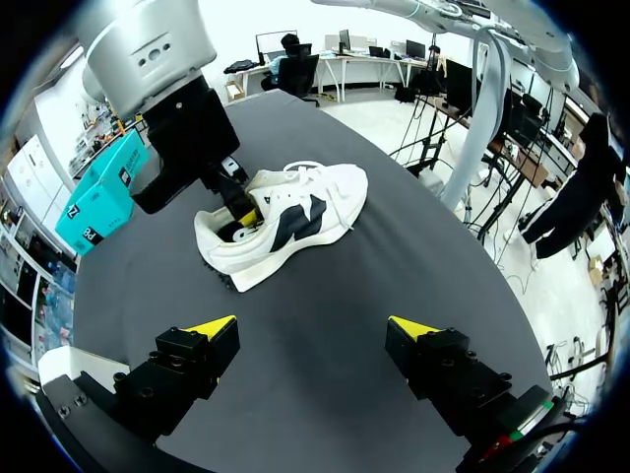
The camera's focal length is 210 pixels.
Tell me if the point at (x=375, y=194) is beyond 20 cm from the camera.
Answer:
yep
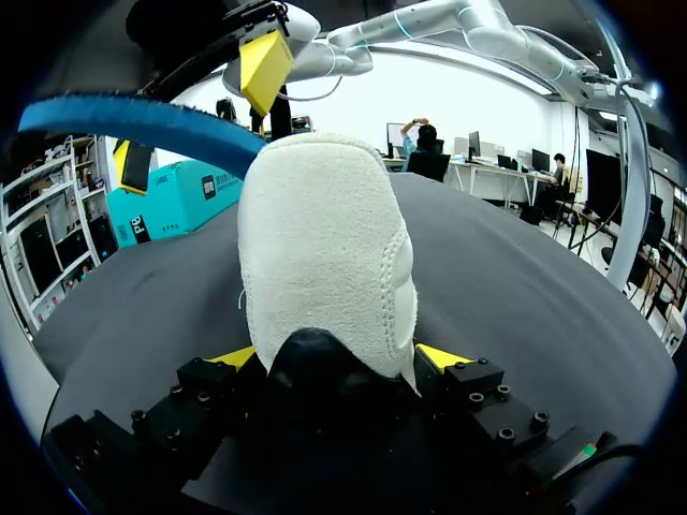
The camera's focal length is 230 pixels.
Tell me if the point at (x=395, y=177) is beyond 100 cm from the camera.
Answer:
nope
